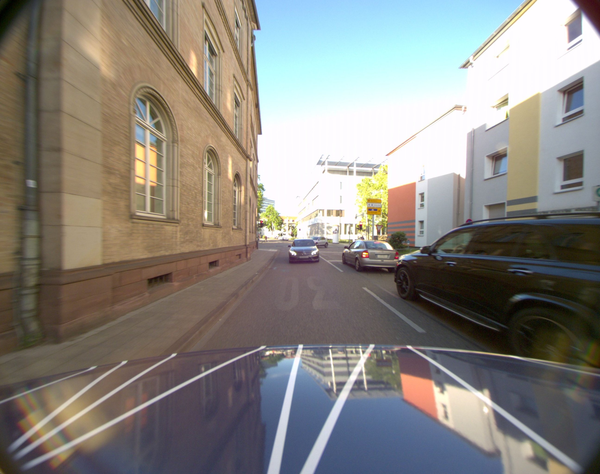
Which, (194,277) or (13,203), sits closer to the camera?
(13,203)

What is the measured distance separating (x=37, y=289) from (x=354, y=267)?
29.5 ft

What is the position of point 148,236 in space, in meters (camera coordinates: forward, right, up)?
(4.52, -3.28, 0.06)

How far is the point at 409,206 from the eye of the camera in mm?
22991

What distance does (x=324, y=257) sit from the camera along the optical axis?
16901mm

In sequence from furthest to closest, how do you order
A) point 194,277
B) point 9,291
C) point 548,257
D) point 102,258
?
1. point 194,277
2. point 102,258
3. point 9,291
4. point 548,257

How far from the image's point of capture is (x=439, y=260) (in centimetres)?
400

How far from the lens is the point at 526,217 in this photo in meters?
9.59

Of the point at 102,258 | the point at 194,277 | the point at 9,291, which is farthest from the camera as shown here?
the point at 194,277

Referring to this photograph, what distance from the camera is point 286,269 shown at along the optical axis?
11.2 m

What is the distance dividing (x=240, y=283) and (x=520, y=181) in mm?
13445

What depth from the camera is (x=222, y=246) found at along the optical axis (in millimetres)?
8603

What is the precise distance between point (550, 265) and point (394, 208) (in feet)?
83.8

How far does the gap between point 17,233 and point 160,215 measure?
8.85ft

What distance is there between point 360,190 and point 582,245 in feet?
168

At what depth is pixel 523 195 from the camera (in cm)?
986

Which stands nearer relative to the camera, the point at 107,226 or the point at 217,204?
the point at 107,226

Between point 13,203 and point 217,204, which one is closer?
point 13,203

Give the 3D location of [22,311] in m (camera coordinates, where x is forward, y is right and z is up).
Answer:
(2.58, -3.41, -0.88)

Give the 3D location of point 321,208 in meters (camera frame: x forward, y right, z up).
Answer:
(56.85, 5.39, 8.40)

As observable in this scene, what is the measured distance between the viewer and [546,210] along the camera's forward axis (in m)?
8.99

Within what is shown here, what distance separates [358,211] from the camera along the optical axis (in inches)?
1848

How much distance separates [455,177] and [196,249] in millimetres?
19944
